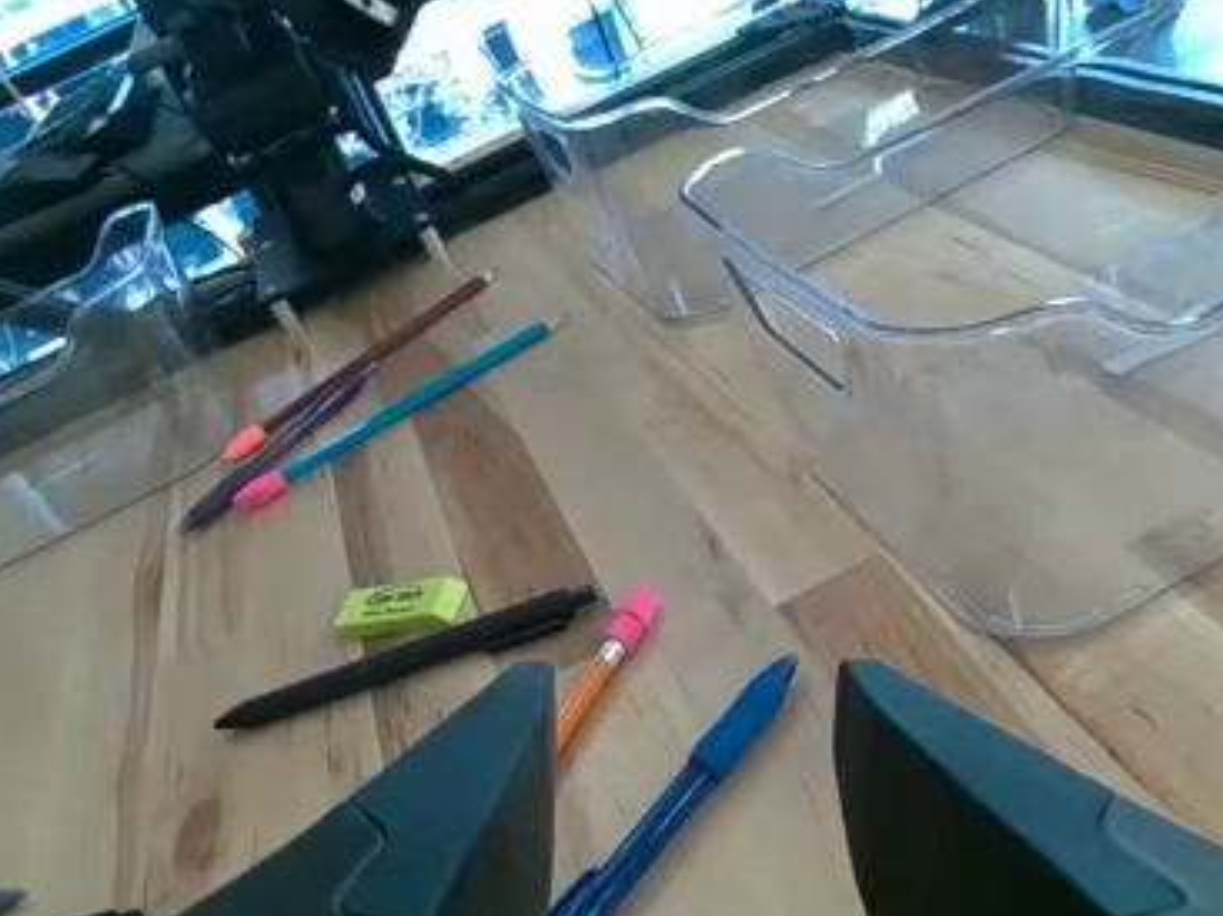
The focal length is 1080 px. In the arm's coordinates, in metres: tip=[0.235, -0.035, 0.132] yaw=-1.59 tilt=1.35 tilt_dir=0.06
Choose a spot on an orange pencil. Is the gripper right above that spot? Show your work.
Orange pencil: pixel (639, 606)
Spot straight below the gripper: below the image
Offset right in the image: about -0.050 m
Offset up in the image: about 0.195 m
Image right, in the arm's axes = (cos(yaw), sin(yaw)) = (cos(-1.59), sin(-1.59)) = (-0.019, -1.000)
Image up, in the arm's axes = (-sin(yaw), cos(yaw)) = (1.000, -0.019)
Move = offset right * image right + offset up * image up = -0.050 * (-0.019, -1.000) + 0.195 * (1.000, -0.019) = (0.196, 0.046) m
New position = tip + move = (0.235, -0.035) + (0.196, 0.046) = (0.431, 0.011) m
Length of the move = sqrt(0.196^2 + 0.046^2) = 0.201 m
Lined up (within 0.02 m)? 0.201 >= 0.02, so no
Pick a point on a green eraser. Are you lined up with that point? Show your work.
Green eraser: pixel (409, 606)
Spot straight below the gripper: below the image
Offset right in the image: about -0.137 m
Offset up in the image: about 0.230 m
Image right, in the arm's axes = (cos(yaw), sin(yaw)) = (cos(-1.59), sin(-1.59)) = (-0.019, -1.000)
Image up, in the arm's axes = (-sin(yaw), cos(yaw)) = (1.000, -0.019)
Move = offset right * image right + offset up * image up = -0.137 * (-0.019, -1.000) + 0.230 * (1.000, -0.019) = (0.233, 0.133) m
New position = tip + move = (0.235, -0.035) + (0.233, 0.133) = (0.468, 0.098) m
Length of the move = sqrt(0.233^2 + 0.133^2) = 0.268 m
Lined up (within 0.02 m)? 0.268 >= 0.02, so no
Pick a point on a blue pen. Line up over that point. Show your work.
Blue pen: pixel (589, 904)
Spot straight below the gripper: below the image
Offset right in the image: about -0.067 m
Offset up in the image: about 0.089 m
Image right, in the arm's axes = (cos(yaw), sin(yaw)) = (cos(-1.59), sin(-1.59)) = (-0.019, -1.000)
Image up, in the arm's axes = (-sin(yaw), cos(yaw)) = (1.000, -0.019)
Move = offset right * image right + offset up * image up = -0.067 * (-0.019, -1.000) + 0.089 * (1.000, -0.019) = (0.090, 0.065) m
New position = tip + move = (0.235, -0.035) + (0.090, 0.065) = (0.325, 0.030) m
Length of the move = sqrt(0.090^2 + 0.065^2) = 0.111 m
Lined up already (within 0.02 m)? 0.111 >= 0.02, so no
